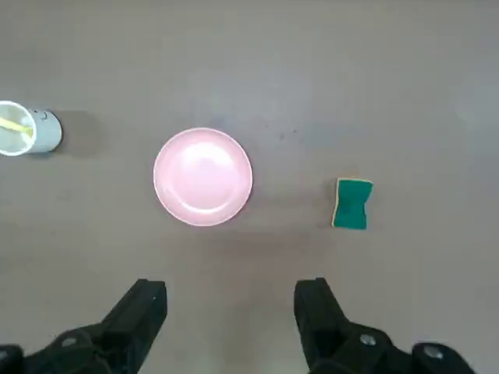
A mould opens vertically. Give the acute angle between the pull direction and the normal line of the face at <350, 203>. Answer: 2 degrees
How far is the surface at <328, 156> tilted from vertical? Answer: 90 degrees
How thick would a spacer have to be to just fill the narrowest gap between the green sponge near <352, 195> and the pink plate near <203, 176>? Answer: 17cm
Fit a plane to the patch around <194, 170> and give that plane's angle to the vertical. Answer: 89 degrees
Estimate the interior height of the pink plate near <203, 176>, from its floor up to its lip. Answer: 2cm
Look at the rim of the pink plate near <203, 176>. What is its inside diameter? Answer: 19cm
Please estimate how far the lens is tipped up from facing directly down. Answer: 7 degrees
